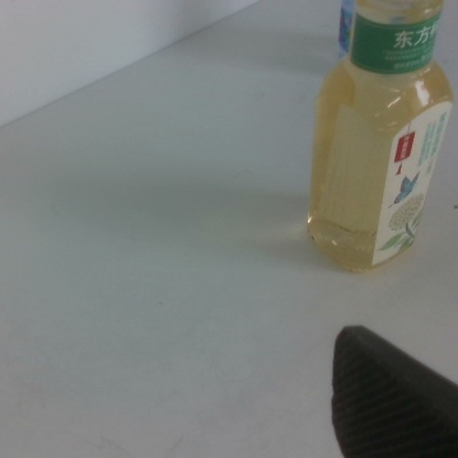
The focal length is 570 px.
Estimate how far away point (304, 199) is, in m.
0.443
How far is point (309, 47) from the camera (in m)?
0.574
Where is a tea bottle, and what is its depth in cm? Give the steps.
Pixel: (379, 145)
Opposite edges: (316, 114), (440, 146)
Apparent size = √((440 - 316)² + (146 - 114)²) = 128 px
Physical size ≈ 6.8 cm
Distance = focal length × physical size / apparent size = 570 × 6.8 / 128 = 30.3 cm
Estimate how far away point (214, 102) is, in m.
0.542
